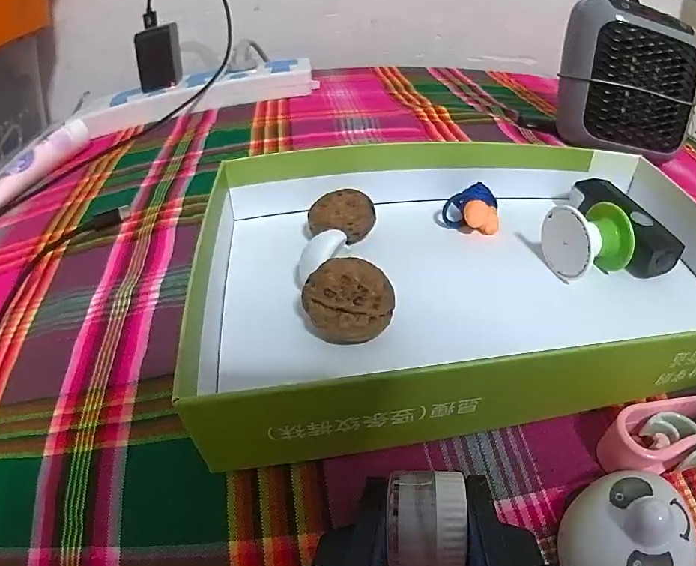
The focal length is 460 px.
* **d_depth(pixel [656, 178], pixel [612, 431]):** 106 mm
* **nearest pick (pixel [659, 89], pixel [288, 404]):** pixel [288, 404]
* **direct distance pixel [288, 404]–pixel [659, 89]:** 343 mm
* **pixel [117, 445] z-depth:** 137 mm
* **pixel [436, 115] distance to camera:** 361 mm
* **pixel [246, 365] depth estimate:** 158 mm
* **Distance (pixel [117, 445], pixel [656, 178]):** 294 mm
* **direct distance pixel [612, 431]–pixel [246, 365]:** 122 mm
